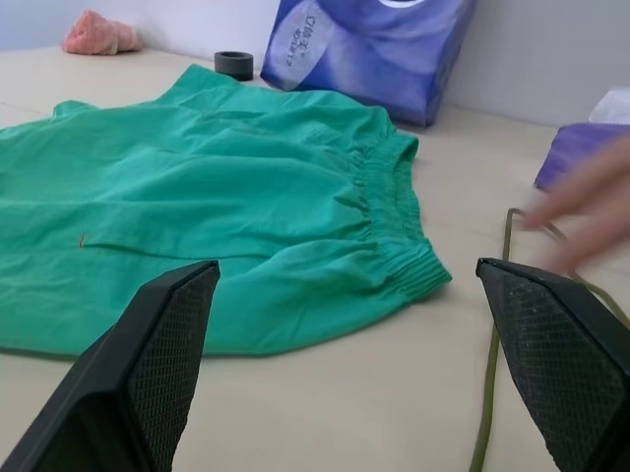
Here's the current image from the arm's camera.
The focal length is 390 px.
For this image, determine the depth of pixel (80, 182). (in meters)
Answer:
Approximately 0.281 meters.
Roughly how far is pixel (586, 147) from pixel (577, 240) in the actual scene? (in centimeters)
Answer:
19.8 centimeters or so.
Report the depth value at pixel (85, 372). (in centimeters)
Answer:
About 5.9 centimeters.
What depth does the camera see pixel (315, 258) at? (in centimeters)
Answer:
Approximately 22.1 centimeters.
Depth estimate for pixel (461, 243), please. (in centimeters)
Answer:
That's 26.6 centimeters.
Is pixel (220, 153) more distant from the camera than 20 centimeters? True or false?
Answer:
True.
